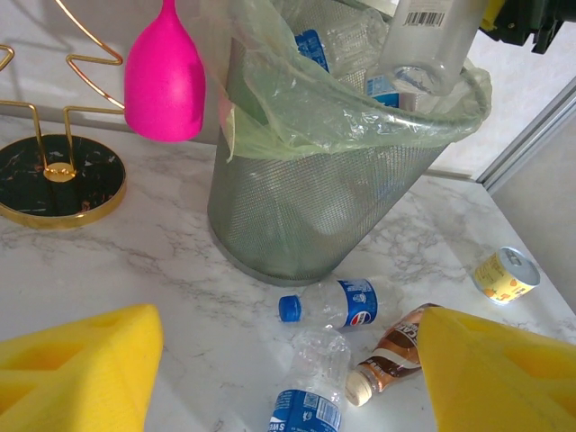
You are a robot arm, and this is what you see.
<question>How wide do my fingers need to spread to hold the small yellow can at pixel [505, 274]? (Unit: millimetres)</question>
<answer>93 mm</answer>
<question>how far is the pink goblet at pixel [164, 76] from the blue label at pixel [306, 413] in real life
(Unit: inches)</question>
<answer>13.0 in</answer>
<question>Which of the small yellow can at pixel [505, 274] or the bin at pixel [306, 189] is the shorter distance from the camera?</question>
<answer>the bin</answer>
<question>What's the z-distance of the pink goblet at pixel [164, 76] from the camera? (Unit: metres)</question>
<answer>0.322 m</answer>
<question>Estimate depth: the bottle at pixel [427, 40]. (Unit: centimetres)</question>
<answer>28.5 cm</answer>
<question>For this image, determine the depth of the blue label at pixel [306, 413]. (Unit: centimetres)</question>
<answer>30.9 cm</answer>
